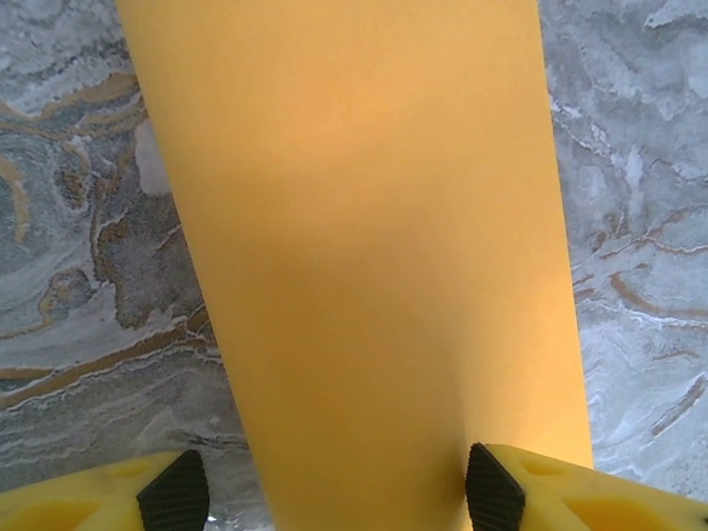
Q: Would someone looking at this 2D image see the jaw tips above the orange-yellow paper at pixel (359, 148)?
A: No
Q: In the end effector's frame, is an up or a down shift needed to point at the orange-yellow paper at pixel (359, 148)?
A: Up
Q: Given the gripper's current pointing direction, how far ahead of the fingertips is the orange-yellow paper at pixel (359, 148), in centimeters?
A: Roughly 1.6 cm
